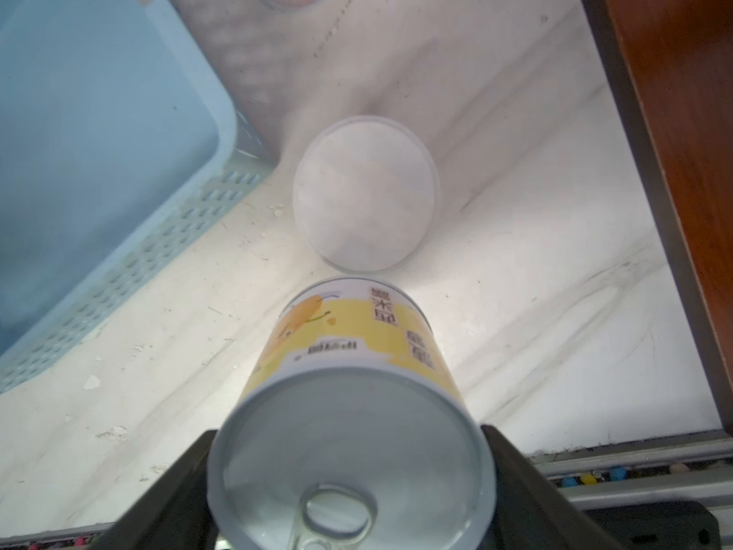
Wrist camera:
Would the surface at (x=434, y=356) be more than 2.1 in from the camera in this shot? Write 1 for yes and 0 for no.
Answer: 1
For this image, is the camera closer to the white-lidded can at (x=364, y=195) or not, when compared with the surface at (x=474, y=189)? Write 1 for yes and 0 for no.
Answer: 1
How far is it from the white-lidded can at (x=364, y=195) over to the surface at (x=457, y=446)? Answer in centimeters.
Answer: 9.5 cm
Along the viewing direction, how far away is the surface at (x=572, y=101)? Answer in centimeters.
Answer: 19.2 cm
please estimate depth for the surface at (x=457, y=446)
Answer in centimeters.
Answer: 8.0 cm
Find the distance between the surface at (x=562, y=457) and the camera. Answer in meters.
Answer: 0.235 m
